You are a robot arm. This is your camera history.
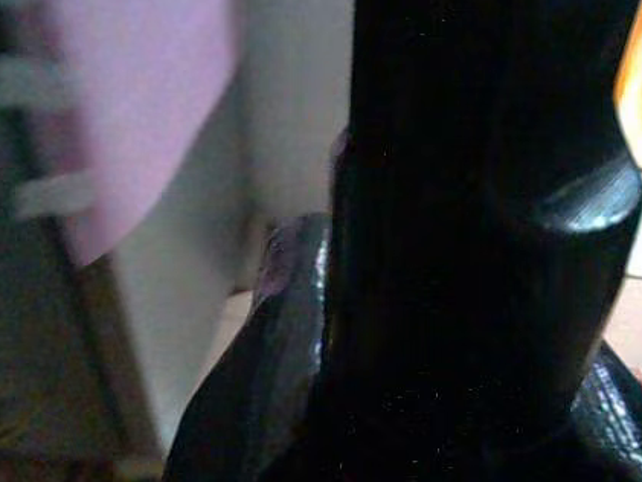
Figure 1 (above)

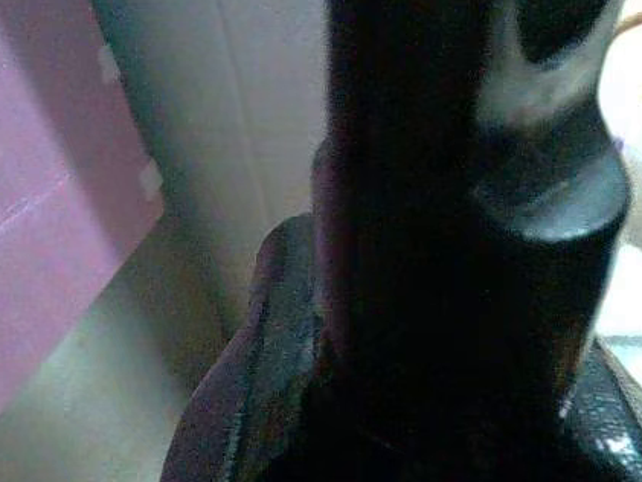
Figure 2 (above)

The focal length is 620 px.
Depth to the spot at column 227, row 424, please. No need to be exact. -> Maybe 2 inches.
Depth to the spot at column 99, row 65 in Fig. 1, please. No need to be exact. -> Maybe 20 inches.
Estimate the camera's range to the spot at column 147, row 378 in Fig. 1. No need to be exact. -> 30 inches, roughly.
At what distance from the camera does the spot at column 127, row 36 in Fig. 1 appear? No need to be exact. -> It's about 22 inches away.
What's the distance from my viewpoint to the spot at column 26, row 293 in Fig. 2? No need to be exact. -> That's 22 inches.
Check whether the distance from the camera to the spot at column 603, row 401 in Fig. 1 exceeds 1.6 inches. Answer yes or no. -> yes
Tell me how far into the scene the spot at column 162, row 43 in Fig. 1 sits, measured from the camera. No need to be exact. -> It's 25 inches away.
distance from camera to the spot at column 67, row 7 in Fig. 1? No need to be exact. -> Maybe 18 inches.
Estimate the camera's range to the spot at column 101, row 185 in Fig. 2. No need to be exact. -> It's about 25 inches away.
